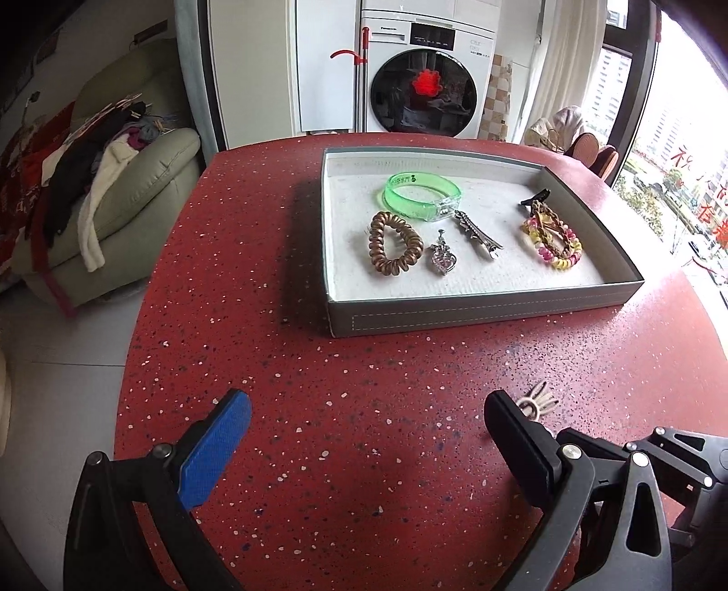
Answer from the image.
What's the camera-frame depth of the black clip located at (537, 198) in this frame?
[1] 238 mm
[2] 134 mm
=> 1
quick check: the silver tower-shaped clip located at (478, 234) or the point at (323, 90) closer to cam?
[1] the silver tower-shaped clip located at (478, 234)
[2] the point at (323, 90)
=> 1
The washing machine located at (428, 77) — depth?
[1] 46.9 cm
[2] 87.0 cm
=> 2
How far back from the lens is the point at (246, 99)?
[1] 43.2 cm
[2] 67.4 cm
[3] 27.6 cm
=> 2
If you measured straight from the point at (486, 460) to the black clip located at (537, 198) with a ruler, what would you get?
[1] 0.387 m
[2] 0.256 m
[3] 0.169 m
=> 2
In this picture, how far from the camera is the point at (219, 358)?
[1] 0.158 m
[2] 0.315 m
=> 1
